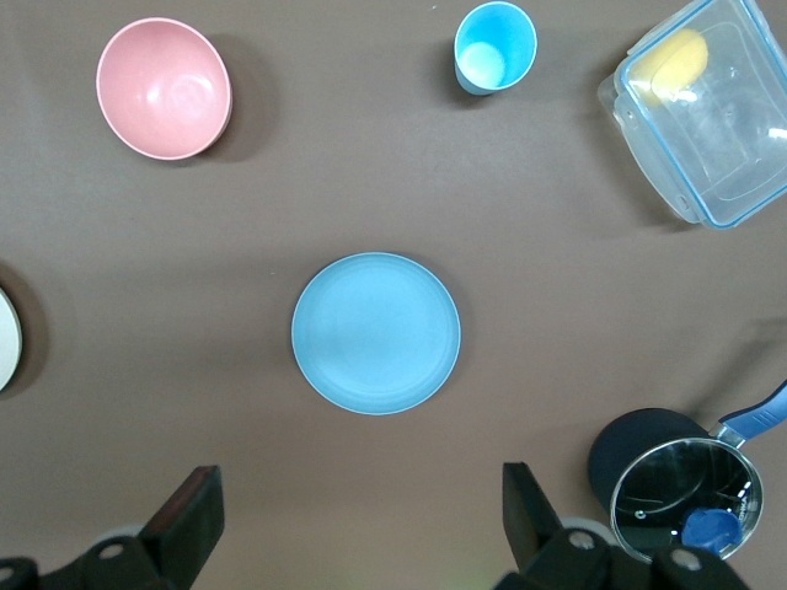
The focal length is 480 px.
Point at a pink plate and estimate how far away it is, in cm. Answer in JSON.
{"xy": [162, 80], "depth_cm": 52.1}
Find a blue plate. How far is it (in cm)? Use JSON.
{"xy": [375, 320], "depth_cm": 58.1}
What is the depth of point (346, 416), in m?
0.61
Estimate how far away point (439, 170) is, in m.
0.55
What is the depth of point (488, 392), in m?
0.60
